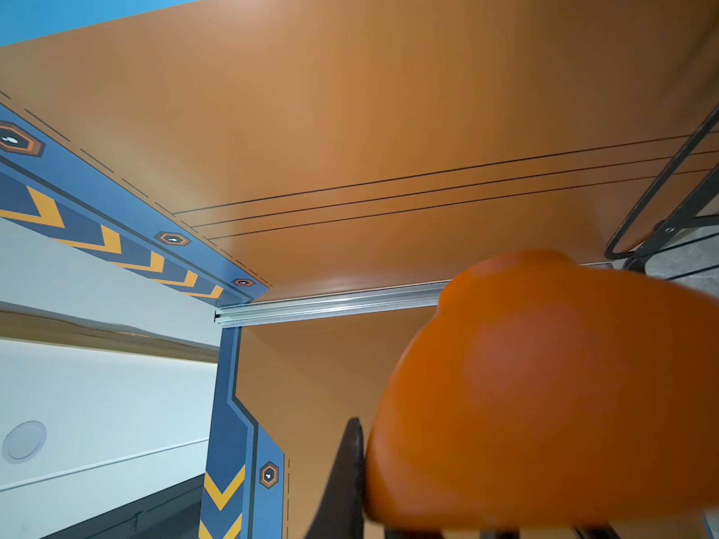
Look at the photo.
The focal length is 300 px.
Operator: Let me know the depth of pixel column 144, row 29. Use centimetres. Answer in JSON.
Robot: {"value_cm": 20.9}
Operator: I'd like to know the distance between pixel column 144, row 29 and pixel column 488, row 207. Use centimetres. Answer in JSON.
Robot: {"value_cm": 40.4}
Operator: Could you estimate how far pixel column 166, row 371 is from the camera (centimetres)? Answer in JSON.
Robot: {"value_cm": 196.8}
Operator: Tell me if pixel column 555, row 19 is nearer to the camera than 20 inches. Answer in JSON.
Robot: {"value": true}
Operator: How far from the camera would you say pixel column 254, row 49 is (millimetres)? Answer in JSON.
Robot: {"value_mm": 222}
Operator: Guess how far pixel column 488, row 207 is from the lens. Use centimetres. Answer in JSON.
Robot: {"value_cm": 42.8}
